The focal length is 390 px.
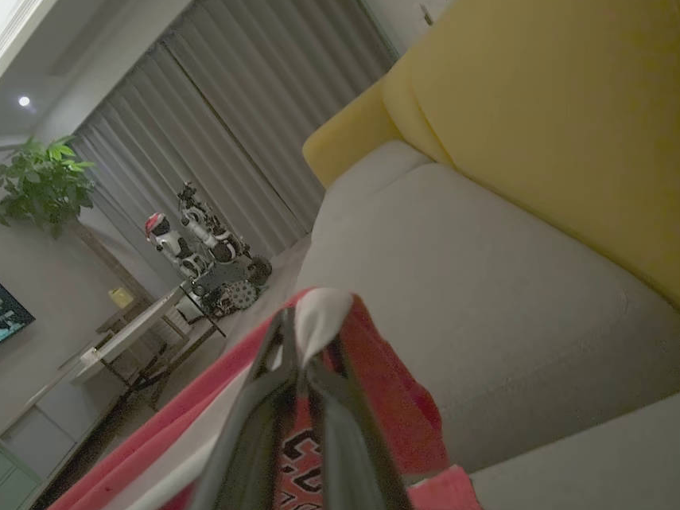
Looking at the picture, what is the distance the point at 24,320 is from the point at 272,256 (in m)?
2.058

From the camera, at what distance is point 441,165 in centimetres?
138.2

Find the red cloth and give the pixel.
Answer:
(393,401)

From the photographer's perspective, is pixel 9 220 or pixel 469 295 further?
pixel 9 220

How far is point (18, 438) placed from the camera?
5.600 feet

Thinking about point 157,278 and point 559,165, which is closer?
point 559,165

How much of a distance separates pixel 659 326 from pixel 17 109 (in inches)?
164.59

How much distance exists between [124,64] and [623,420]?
3989 millimetres

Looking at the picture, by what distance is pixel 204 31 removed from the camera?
10.610 feet

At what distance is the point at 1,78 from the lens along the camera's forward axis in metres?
2.644

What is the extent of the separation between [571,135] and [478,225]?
364mm

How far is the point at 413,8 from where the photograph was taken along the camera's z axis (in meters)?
1.938

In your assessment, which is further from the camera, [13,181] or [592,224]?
[13,181]

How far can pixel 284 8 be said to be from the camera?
3.162 m

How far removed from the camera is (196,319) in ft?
11.288

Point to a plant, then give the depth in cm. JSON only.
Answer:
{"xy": [43, 181], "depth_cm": 274.8}

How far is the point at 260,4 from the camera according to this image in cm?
316.2

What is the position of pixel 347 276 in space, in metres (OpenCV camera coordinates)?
(0.017, 0.049, 0.881)

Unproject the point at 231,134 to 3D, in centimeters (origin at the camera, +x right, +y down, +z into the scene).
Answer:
(-96.0, -105.4, 346.3)
